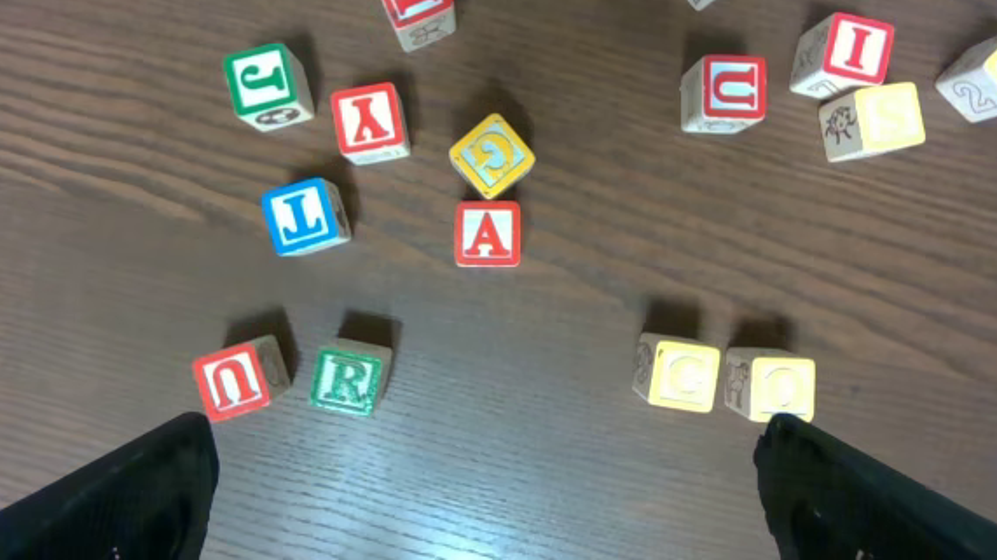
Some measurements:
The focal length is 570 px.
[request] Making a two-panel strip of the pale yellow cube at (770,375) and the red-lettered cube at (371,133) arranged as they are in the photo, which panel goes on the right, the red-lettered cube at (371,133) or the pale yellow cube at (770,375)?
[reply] the pale yellow cube
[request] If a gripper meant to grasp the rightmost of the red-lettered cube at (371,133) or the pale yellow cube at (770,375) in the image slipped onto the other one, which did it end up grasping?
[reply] the red-lettered cube
